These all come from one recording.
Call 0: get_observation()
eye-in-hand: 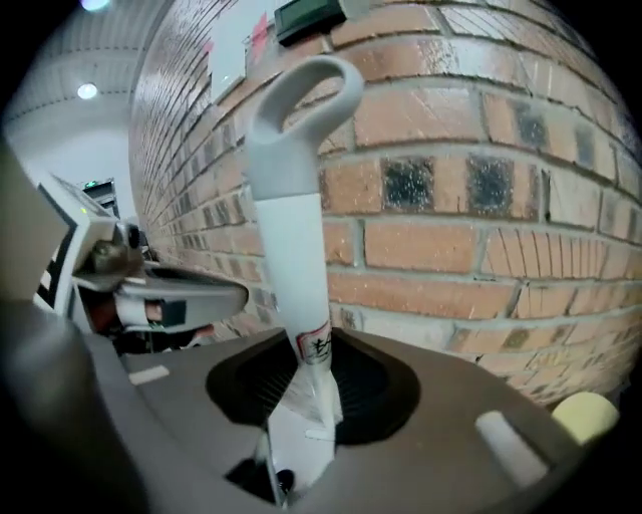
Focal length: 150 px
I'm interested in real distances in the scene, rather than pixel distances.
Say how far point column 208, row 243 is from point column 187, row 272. 10.0 inches
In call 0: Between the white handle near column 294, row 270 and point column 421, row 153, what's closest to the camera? the white handle near column 294, row 270
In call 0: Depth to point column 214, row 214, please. 10.9 inches
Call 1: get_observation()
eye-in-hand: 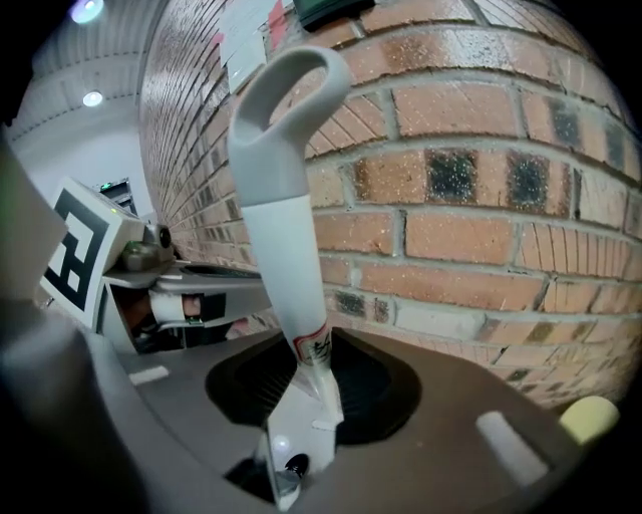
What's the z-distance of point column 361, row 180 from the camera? 5.8 inches
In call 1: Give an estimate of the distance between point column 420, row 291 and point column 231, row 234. 16.5 inches
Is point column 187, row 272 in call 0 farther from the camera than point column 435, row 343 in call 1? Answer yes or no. no
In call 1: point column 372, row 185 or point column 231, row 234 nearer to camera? point column 372, row 185
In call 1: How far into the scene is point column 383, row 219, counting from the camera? 6.0 inches
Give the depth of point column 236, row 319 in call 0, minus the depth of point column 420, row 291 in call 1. 11.1 inches
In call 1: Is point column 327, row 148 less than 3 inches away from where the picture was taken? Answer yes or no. no
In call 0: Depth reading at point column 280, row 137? 1.5 inches
